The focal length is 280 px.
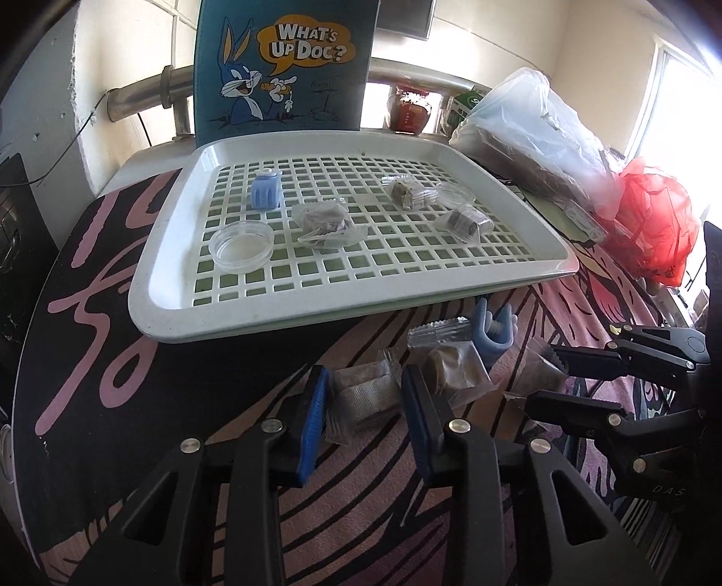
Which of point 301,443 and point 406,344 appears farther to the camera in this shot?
point 406,344

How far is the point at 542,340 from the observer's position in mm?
139

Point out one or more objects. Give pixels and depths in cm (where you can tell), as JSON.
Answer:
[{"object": "white slotted tray", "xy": [316, 298], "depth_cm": 11.2}, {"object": "red bag", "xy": [650, 221]}, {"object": "printed cloth cover", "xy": [361, 519], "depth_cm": 8.9}, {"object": "clear-wrapped brown block", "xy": [361, 392]}, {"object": "matt white plastic tray", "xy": [172, 311], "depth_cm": 9.8}]

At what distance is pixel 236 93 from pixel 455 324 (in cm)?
39.8

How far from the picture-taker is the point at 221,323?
99 millimetres

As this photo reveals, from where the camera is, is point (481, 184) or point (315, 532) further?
point (481, 184)

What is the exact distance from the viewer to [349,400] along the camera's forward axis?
0.348 feet

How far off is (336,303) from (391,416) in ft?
0.184

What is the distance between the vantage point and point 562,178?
321 mm

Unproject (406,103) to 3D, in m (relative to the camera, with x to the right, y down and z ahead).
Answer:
(0.080, -0.367, 0.411)

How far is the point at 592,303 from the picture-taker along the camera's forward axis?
0.674 ft

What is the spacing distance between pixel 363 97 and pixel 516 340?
1.300 feet

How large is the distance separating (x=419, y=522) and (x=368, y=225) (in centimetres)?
18.7

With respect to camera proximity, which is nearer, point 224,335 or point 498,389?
point 224,335

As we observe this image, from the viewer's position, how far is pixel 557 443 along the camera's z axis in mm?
116

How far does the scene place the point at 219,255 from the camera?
0.505 ft

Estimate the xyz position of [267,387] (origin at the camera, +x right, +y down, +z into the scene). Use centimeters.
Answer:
(-4.5, 4.0, 12.2)

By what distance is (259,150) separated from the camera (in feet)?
0.833
